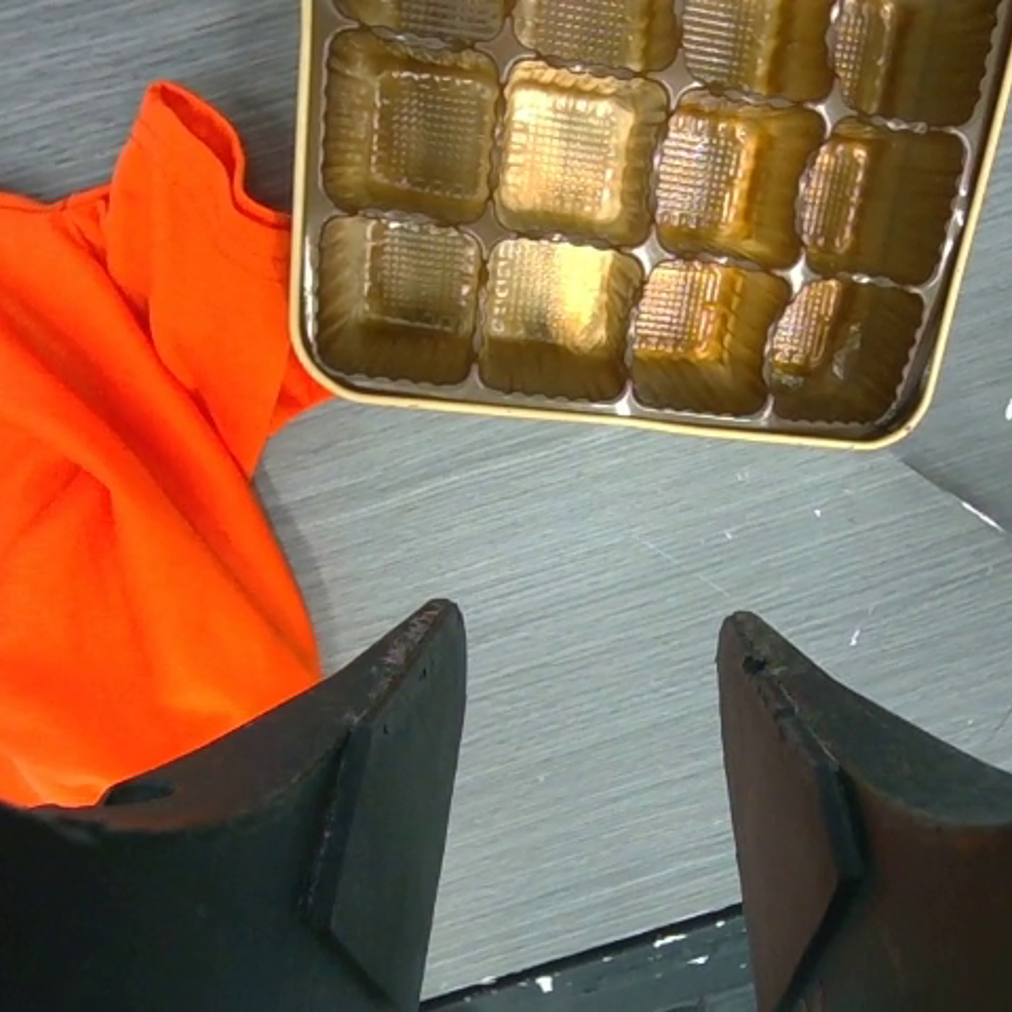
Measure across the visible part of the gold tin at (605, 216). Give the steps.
Real size ≈ 18.3 cm
Opposite edges: (296, 210), (975, 224)
Size in the image = √((975 − 296)² + (224 − 210)²) = 679 px
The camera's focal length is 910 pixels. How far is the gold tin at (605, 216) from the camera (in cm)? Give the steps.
Distance from the camera = focal length × real size / size in the image = 910 × 18.3 / 679 = 24.5 cm
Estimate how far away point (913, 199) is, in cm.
25.5
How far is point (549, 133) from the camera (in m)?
0.239
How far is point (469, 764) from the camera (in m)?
0.355
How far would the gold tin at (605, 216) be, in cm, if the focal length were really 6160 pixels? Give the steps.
Distance from the camera = focal length × real size / size in the image = 6160 × 18.3 / 679 = 166.0 cm
